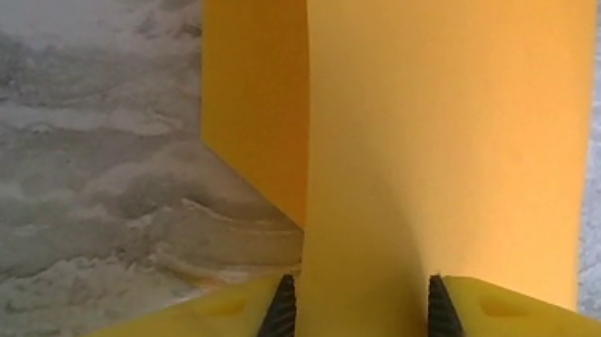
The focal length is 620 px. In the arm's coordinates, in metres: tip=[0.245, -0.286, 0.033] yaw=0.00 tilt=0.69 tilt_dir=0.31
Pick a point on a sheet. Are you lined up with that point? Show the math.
Sheet: pixel (440, 13)
Going straight down, the gripper lands at: (314, 274)
Error right in the picture ≈ 0.031 m
Error up in the picture ≈ 0.040 m
Picture right, in the arm's axes = (cos(yaw), sin(yaw)) = (cos(0.00), sin(0.00)) = (1.000, 0.000)
Picture up, in the arm's axes = (-sin(yaw), cos(yaw)) = (0.000, 1.000)
Move = error right × picture right + error up × picture up = 0.031 × (1.000, 0.000) + 0.040 × (0.000, 1.000) = (0.031, 0.040) m
New position = tip + move = (0.245, -0.286) + (0.031, 0.040) = (0.276, -0.246) m
Distance to move = √(0.031² + 0.040²) = 0.051 m
Lined up (within 0.02 m)? 0.051 ≥ 0.02, so no
